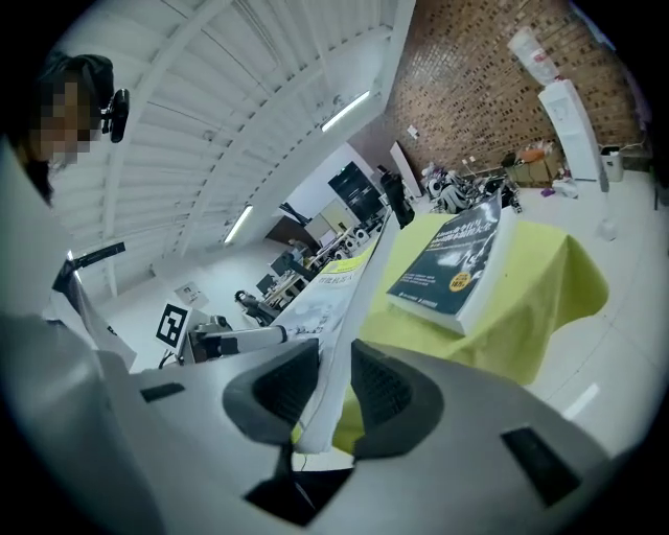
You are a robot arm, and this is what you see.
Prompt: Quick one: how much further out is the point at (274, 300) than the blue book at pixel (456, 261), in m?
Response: 2.86 m

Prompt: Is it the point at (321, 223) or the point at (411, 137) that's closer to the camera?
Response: the point at (411, 137)

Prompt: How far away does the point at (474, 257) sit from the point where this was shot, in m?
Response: 0.18 m

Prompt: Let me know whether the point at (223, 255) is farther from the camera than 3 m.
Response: yes

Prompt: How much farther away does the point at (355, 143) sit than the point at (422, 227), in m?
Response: 4.25 m

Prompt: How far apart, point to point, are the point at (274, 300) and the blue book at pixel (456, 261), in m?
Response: 3.26 m

